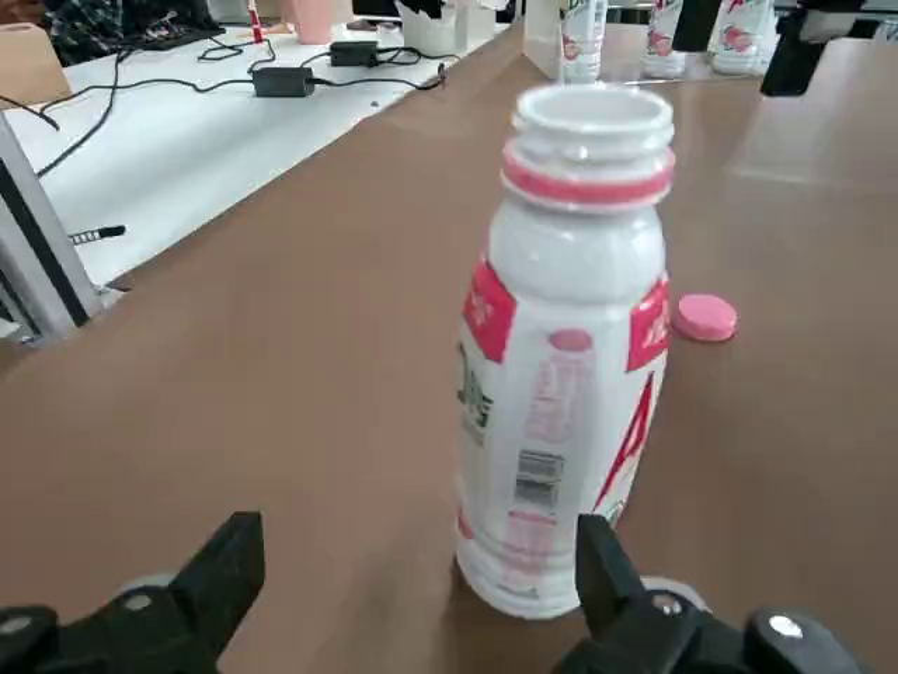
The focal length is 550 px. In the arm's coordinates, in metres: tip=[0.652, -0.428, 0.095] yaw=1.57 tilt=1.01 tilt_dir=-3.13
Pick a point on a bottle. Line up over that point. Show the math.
Bottle: pixel (563, 364)
Going straight down, the gripper lands at: (437, 655)
Gap right in the picture ≈ 0.039 m
Gap up in the picture ≈ 0.020 m
Picture right, in the arm's axes = (cos(yaw), sin(yaw)) = (cos(1.57), sin(1.57)) = (0.001, 1.000)
Picture up, in the arm's axes = (-sin(yaw), cos(yaw)) = (-1.000, 0.001)
Move = gap right · picture right + gap up · picture up = 0.039 · (0.001, 1.000) + 0.020 · (-1.000, 0.001) = (-0.020, 0.039) m
Target = tip + move = (0.652, -0.428) + (-0.020, 0.039) = (0.632, -0.389) m
Distance to move = √((-0.020)² + 0.039²) = 0.044 m
Lined up before the move (within 0.02 m)? 0.044 ≥ 0.02, so no
